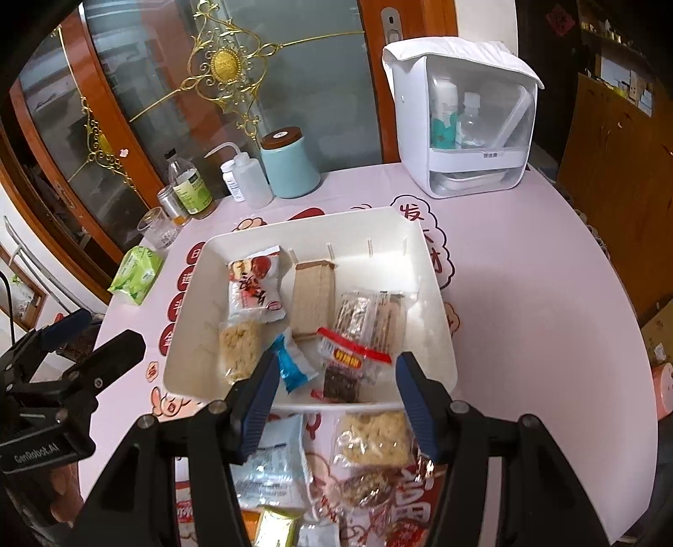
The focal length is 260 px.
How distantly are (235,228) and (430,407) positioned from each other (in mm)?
521

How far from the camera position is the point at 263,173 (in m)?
0.490

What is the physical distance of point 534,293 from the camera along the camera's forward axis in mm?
300

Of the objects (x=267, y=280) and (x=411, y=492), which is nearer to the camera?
(x=411, y=492)

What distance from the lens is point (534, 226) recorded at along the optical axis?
0.367 m

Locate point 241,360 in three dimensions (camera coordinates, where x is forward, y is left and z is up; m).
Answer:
(0.290, 0.117, -0.087)

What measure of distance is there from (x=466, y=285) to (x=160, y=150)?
0.746m

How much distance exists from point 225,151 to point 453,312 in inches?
23.72

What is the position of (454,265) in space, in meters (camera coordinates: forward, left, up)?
(0.354, -0.173, 0.036)

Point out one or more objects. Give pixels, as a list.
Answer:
- clear-wrapped puffed rice cake [374,438]

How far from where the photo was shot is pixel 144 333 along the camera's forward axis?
39.3 cm

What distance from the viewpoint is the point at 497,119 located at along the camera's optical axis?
0.994 ft

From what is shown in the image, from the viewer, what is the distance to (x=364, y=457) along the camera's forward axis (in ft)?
0.709

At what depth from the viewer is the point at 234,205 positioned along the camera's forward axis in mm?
558

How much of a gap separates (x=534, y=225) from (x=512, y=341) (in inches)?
10.02

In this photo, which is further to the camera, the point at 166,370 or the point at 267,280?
the point at 267,280

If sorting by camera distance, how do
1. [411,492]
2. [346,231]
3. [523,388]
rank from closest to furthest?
[411,492] < [523,388] < [346,231]

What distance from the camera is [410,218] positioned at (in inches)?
16.72
